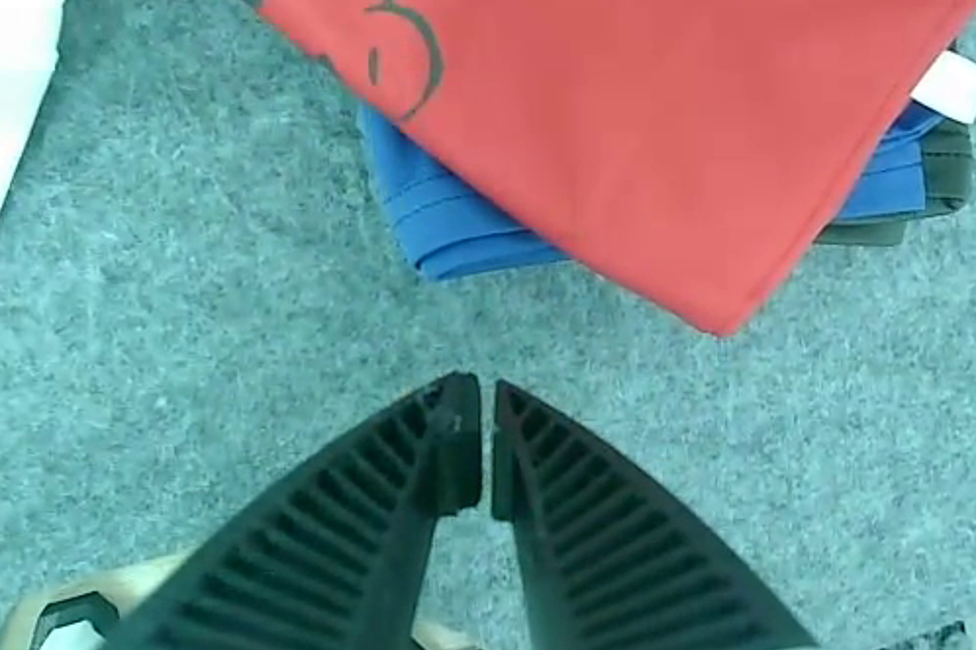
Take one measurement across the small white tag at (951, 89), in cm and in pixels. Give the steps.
Actual size ≈ 1.4 cm
Edges: (941, 111), (967, 59)
Size in pixels = sqrt((967 - 941)^2 + (111 - 59)^2) = 58 px
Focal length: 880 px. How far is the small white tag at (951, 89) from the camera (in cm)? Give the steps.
Depth = focal length * actual size / size in pixels = 880 * 1.4 / 58 = 21.2 cm
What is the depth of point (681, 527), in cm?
9.9
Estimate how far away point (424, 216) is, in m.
0.207
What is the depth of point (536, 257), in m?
0.221
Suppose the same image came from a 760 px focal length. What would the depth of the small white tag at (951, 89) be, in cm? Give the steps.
Depth = focal length * actual size / size in pixels = 760 * 1.4 / 58 = 18.3 cm
